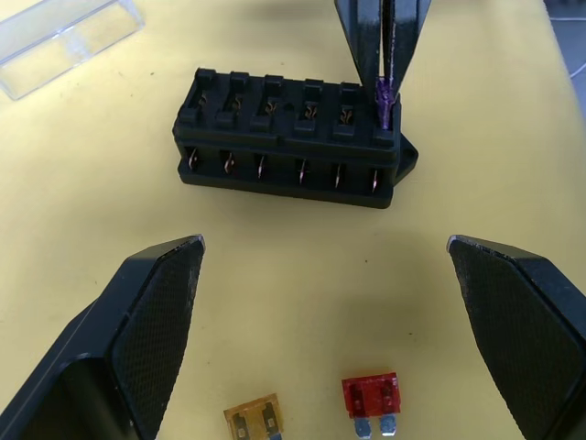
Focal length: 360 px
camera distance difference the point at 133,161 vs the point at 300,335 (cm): 3.9
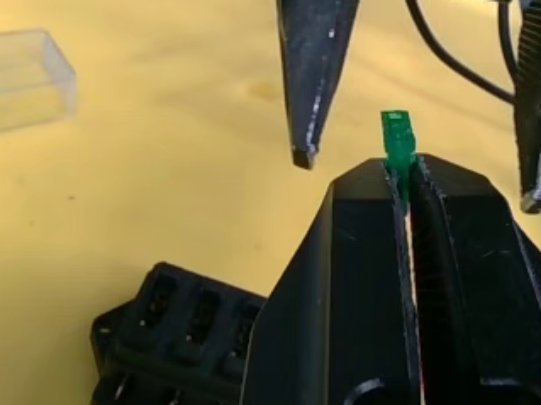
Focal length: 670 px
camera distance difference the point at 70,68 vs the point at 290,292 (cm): 20.9
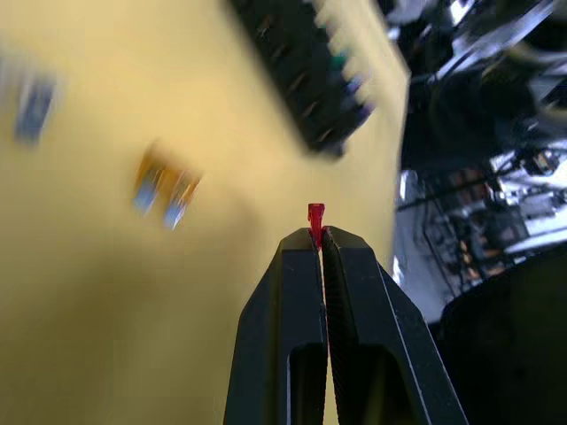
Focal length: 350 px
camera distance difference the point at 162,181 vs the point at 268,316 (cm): 4.5
